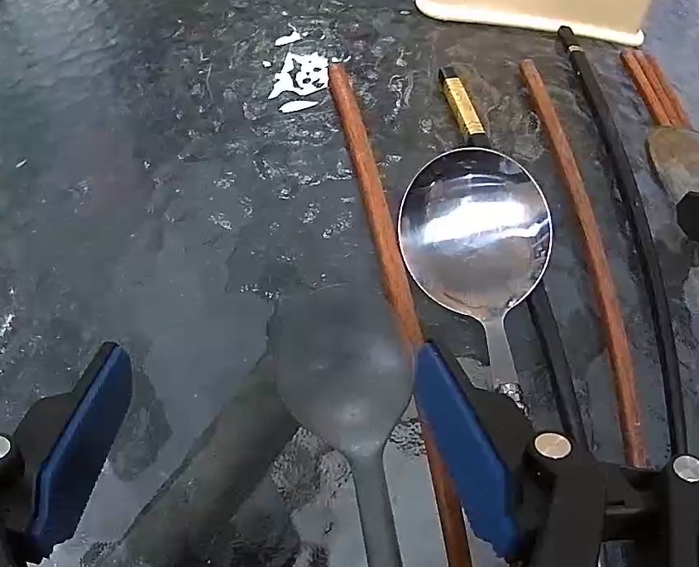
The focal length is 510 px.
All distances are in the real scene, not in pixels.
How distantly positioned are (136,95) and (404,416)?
0.165 meters

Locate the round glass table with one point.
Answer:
(112,121)

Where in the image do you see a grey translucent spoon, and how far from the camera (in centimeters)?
[343,385], 13.4 centimeters

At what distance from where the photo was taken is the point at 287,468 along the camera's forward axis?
123mm

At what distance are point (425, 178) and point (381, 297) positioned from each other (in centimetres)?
3.8

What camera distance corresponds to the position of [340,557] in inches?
4.43

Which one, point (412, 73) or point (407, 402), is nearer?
point (407, 402)

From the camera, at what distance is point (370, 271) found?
0.501 ft

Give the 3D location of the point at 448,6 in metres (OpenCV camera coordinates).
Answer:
(0.053, -0.132, 0.218)

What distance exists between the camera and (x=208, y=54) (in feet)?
0.674

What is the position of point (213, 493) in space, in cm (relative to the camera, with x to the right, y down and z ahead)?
(-3.2, 5.4, 11.9)

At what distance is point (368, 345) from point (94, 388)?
74 mm

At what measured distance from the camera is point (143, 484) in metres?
0.118

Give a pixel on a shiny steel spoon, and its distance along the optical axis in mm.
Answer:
[476,228], 137 mm

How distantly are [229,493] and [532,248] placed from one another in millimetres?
103

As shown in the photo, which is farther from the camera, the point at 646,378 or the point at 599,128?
the point at 599,128

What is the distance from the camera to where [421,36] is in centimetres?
21.6

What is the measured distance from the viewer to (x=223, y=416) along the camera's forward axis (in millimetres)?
129

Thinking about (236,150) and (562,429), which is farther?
(236,150)

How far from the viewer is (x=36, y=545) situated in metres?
0.056
